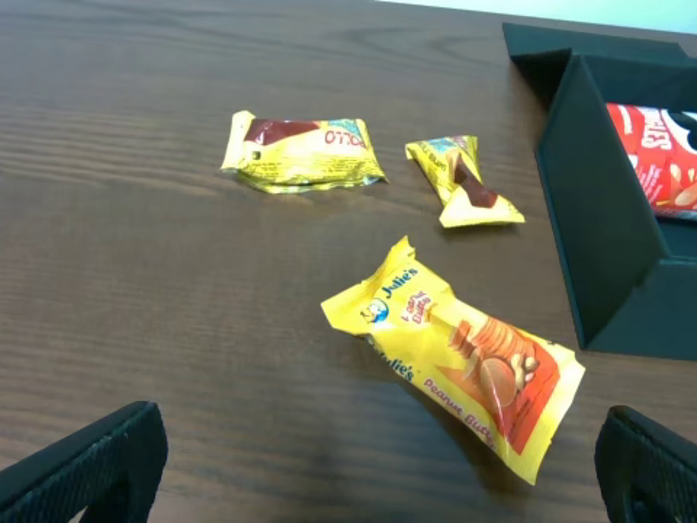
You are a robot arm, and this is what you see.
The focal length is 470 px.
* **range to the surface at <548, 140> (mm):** 338
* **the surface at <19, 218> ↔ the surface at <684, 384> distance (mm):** 393
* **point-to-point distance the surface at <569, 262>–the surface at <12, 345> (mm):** 305
